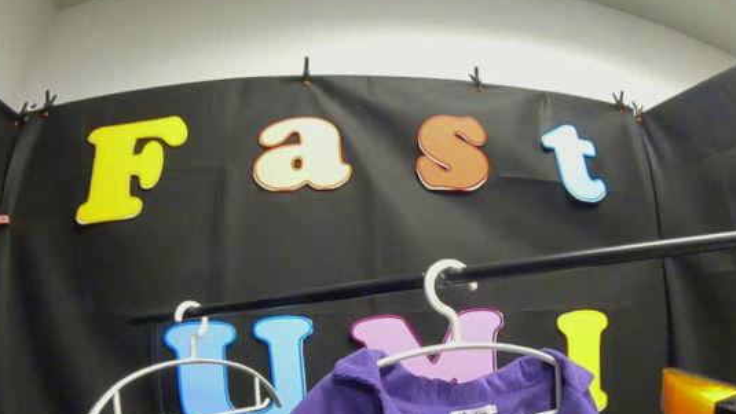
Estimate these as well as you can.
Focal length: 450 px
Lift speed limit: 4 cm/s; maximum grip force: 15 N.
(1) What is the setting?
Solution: It is a clothes-hanging area in front of a black fabric backdrop with colourful cut-out letters.
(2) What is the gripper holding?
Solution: The gripper isn't visibly holding anything.
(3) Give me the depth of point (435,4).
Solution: Roughly 178.8cm.
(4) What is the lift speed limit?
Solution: The lift speed limit is 4 cm/s.
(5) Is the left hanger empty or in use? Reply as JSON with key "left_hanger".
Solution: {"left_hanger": "empty"}
